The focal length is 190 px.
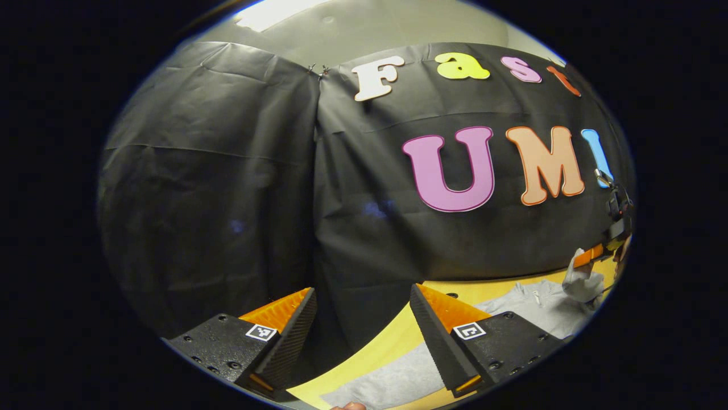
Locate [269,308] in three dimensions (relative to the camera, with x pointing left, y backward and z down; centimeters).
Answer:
(6.3, -9.1, 7.6)

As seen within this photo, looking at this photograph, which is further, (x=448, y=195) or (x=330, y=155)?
(x=330, y=155)

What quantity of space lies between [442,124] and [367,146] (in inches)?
12.60

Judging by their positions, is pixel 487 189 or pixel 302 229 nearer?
pixel 487 189

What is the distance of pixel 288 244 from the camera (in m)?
0.553

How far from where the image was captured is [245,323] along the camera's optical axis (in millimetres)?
61

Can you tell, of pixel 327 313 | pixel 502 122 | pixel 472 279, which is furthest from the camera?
pixel 327 313

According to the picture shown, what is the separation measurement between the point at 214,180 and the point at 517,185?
2.943 feet

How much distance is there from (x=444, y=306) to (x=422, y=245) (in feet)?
1.886

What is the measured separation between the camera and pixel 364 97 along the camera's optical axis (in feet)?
2.362

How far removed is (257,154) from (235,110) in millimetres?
187

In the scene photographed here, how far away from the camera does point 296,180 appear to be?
62.5 cm

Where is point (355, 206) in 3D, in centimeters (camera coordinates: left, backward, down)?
(3.5, -71.6, -0.3)

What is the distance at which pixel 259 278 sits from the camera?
1.324 ft

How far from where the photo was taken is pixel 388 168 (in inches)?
26.85

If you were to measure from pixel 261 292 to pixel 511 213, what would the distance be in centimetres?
83.6

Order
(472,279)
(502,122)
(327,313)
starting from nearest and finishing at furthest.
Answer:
1. (502,122)
2. (472,279)
3. (327,313)

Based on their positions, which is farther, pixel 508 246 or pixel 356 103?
pixel 356 103

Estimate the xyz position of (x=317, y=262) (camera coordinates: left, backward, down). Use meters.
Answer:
(0.189, -0.686, 0.252)

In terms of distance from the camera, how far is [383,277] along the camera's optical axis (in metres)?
0.678

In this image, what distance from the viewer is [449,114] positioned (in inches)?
21.96

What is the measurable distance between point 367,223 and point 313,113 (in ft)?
2.098

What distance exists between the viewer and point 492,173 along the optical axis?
49.8 centimetres
